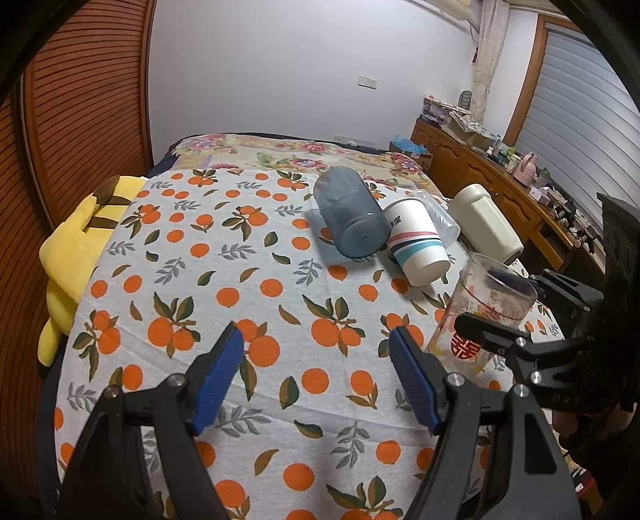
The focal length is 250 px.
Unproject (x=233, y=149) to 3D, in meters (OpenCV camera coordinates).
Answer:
(-0.399, -0.554, 1.035)

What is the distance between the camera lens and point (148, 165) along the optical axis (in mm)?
940

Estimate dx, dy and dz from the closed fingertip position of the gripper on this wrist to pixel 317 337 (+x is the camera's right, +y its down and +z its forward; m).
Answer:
(0.000, 0.026, 0.070)

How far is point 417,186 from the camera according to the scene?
1163 millimetres

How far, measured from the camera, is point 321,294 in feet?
0.76

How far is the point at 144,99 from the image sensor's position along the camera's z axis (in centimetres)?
71.0

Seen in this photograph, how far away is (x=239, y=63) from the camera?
1.36 meters

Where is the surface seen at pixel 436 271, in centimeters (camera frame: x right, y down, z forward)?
(12.9, 0.6, 24.5)

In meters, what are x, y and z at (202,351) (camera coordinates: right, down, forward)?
(-0.089, 0.067, 0.167)

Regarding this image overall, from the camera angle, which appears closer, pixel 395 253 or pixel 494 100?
pixel 395 253

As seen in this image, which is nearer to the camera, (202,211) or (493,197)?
(202,211)

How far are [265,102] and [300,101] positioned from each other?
0.29 m

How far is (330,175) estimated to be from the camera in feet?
0.93

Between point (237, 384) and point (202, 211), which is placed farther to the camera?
point (202, 211)

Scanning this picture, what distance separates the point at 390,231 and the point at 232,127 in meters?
2.08

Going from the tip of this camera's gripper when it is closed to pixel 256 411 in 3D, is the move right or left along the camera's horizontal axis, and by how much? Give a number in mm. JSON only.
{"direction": "left", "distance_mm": 42}

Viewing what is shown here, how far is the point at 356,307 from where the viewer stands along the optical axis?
0.23 metres

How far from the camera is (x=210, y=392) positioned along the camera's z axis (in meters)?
0.07

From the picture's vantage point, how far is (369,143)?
7.068ft

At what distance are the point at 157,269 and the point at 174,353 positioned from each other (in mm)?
93

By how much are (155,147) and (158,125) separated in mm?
225

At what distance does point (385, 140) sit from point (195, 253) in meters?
2.41

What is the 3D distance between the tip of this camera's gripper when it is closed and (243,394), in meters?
0.08

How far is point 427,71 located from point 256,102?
1.61m

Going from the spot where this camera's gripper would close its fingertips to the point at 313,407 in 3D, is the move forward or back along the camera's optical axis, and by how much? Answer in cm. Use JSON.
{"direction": "forward", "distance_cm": 2.7}

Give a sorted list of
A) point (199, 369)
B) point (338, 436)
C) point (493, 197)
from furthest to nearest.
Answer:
point (493, 197), point (338, 436), point (199, 369)

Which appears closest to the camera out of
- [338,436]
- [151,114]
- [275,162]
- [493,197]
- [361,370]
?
[338,436]
